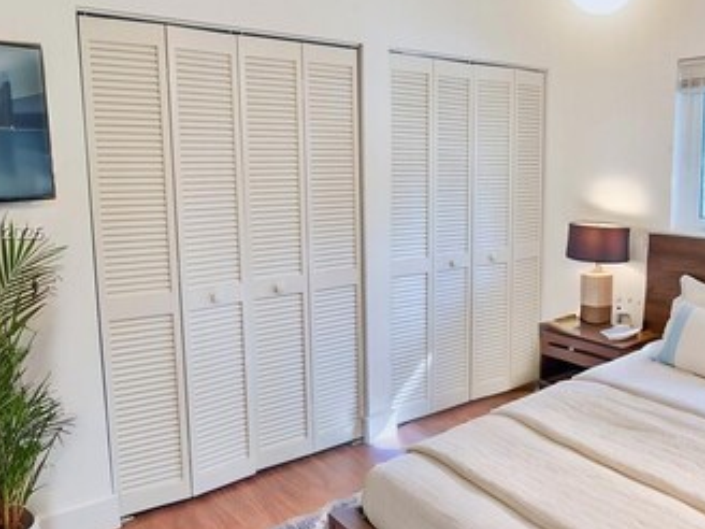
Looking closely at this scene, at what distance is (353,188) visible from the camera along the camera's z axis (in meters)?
3.21

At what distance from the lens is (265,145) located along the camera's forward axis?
2.95 meters

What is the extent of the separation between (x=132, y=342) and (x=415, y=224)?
4.80 ft

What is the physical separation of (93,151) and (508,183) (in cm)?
219

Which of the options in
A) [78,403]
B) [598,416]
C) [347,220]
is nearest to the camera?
[598,416]

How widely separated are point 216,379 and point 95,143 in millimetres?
1111

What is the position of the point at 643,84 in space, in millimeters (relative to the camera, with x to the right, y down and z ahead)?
(1645, -1014, 3364)

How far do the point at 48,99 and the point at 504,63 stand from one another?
2.28m

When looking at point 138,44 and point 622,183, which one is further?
point 622,183

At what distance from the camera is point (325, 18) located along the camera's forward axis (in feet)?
9.71

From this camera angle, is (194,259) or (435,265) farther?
(435,265)

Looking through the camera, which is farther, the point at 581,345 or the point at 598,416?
the point at 581,345

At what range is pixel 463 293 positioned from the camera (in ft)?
12.0

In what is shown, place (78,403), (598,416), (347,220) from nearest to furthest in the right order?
(598,416) < (78,403) < (347,220)

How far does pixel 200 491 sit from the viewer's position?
9.98 ft

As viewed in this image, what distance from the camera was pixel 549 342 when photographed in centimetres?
362

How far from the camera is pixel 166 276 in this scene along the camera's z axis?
9.25ft

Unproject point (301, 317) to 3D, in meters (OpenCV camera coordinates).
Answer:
(-0.22, 0.25, 3.17)

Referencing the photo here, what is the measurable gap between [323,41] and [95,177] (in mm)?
1151

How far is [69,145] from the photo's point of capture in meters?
2.54

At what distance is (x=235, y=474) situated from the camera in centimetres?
312

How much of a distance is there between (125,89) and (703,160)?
2.84 metres

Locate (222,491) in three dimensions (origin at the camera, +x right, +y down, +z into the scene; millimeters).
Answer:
(-560, 1021, 3095)
